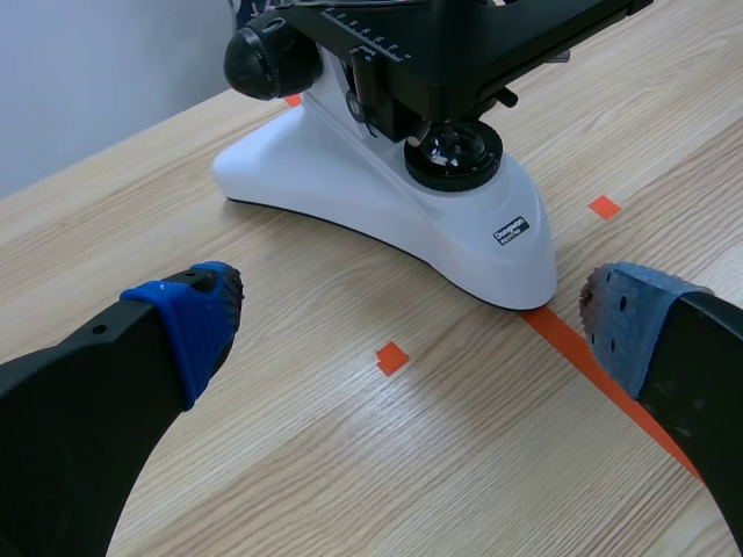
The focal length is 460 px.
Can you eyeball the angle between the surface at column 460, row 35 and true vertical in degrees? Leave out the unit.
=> 87
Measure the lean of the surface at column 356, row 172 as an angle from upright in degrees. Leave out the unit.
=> 62
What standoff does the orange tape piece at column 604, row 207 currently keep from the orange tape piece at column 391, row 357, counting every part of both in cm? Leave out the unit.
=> 19.5
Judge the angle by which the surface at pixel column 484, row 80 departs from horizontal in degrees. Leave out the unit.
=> 84
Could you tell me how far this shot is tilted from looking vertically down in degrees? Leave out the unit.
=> 35
